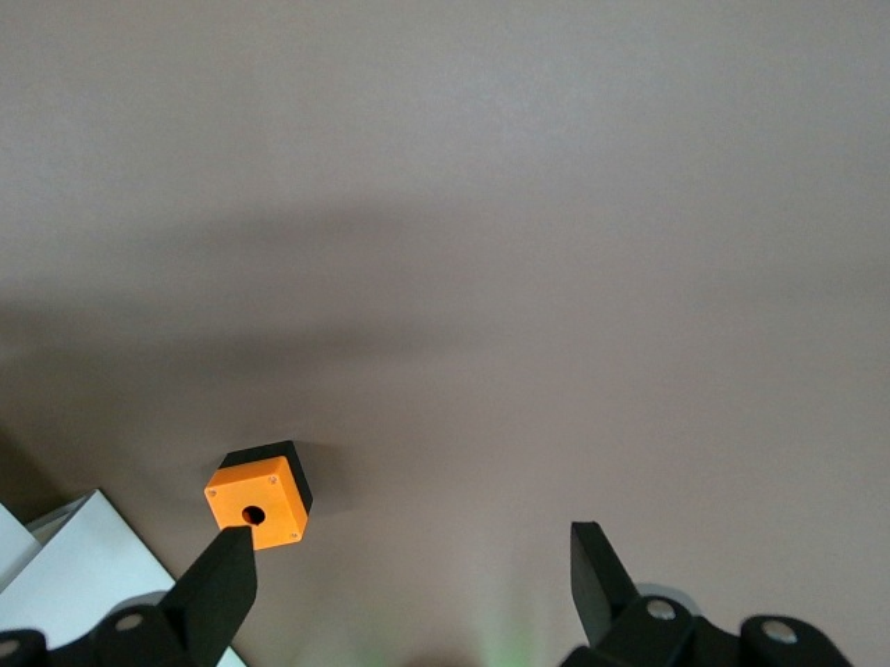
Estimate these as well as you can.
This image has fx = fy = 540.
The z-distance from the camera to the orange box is 19.6 inches.
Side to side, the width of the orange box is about 3.6 inches.
